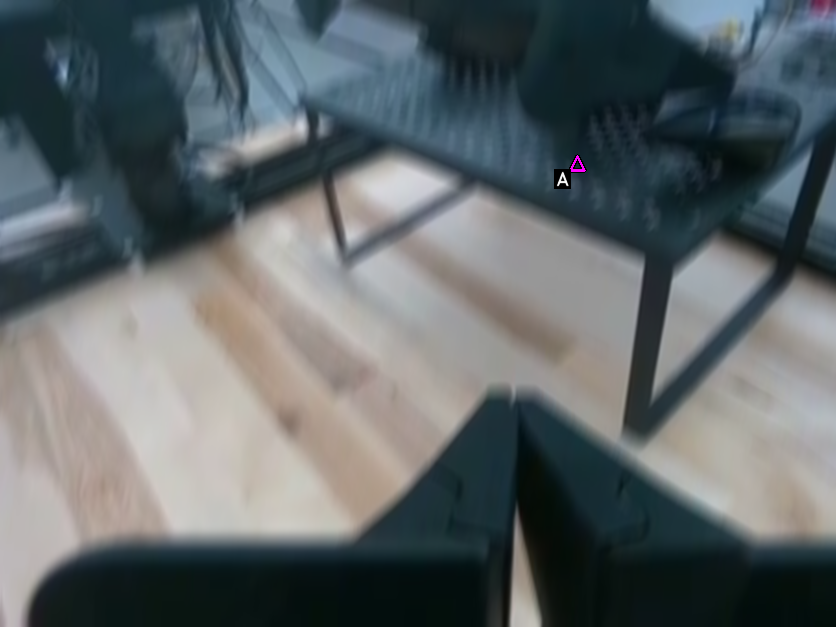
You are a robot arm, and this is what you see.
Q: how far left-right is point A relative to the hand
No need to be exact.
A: Right by 6 cm
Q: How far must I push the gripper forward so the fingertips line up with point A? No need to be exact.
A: 27 cm
